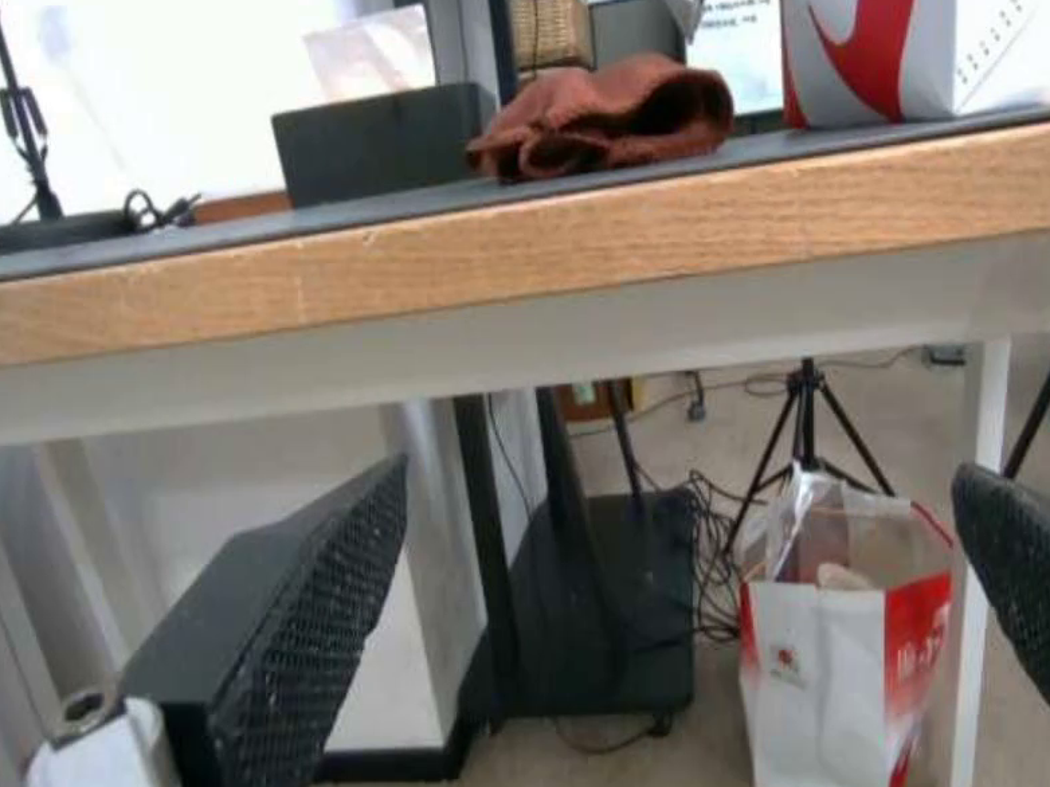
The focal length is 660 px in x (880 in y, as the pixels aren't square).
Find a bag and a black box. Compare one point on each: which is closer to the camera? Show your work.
Bag: pixel (846, 625), depth ~ 89.7 cm
Black box: pixel (394, 141), depth ~ 71.3 cm
Compare the depths: 71.3 < 89.7
Closer: black box
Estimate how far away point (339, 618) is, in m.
0.10
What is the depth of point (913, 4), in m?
0.27
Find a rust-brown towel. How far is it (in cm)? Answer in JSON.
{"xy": [641, 112], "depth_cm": 29.0}
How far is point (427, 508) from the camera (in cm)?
109.4
